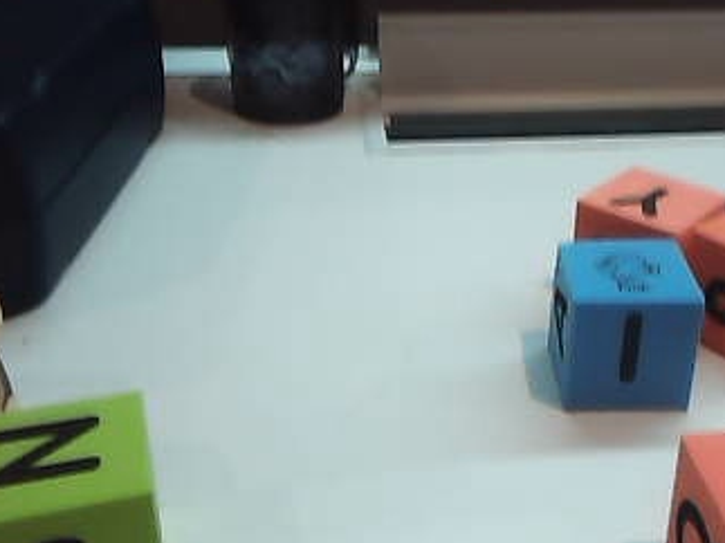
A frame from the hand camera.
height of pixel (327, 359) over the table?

0.0 cm

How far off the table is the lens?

24.3 cm

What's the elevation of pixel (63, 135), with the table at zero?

6.4 cm

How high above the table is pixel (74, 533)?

4.2 cm

